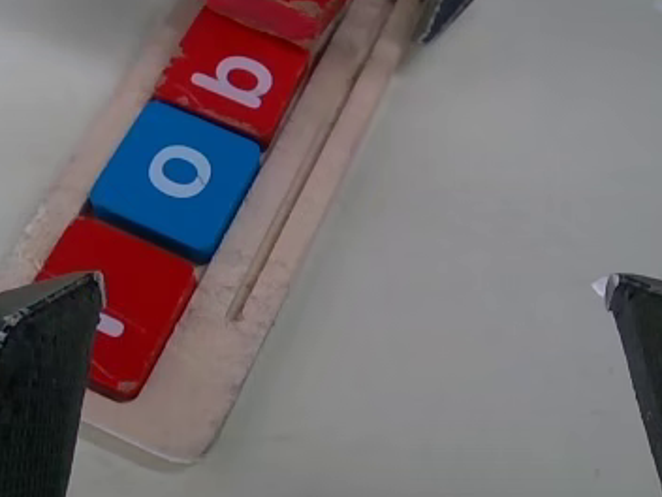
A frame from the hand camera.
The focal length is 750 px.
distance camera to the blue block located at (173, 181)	6.6 in
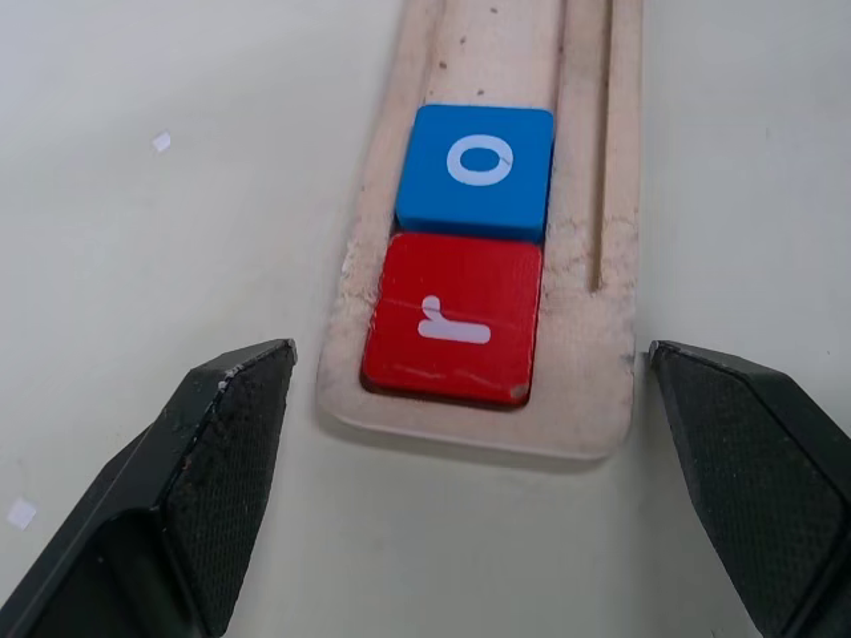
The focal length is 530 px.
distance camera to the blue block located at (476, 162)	4.3 in
